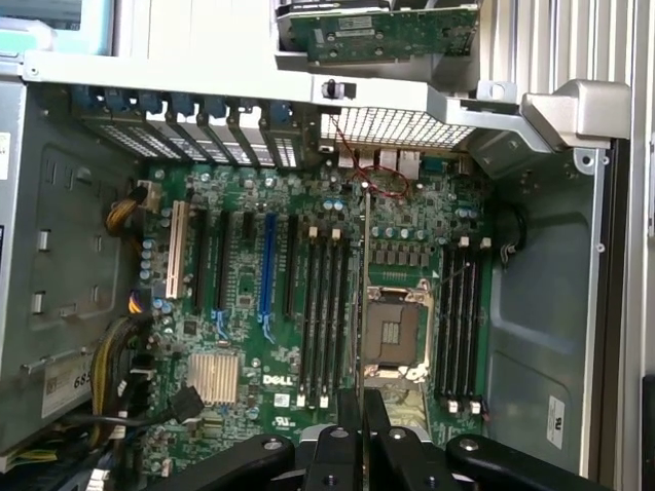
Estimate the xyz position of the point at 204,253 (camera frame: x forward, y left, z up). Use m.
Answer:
(0.361, 0.110, -0.007)

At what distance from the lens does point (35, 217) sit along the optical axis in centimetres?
23.6

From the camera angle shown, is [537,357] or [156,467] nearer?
[537,357]

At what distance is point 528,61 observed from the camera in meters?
0.406

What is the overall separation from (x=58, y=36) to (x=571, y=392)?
1.593 ft

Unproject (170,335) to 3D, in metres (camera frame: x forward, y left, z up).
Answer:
(0.365, 0.143, -0.082)

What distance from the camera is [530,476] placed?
8.9 cm

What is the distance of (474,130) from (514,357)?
18.4 centimetres

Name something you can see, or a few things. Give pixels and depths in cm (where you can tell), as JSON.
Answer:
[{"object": "ram", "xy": [365, 288]}, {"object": "socket", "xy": [392, 333], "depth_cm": 37.0}]

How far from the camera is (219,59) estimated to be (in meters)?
0.393

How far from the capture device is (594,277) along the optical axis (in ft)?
0.742

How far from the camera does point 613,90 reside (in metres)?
0.231

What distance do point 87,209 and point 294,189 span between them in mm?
168

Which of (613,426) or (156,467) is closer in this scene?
(613,426)

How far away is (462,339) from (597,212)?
0.590ft

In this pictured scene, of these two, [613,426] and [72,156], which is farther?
[72,156]

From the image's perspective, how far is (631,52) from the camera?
410 mm

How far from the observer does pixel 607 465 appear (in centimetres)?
22.1
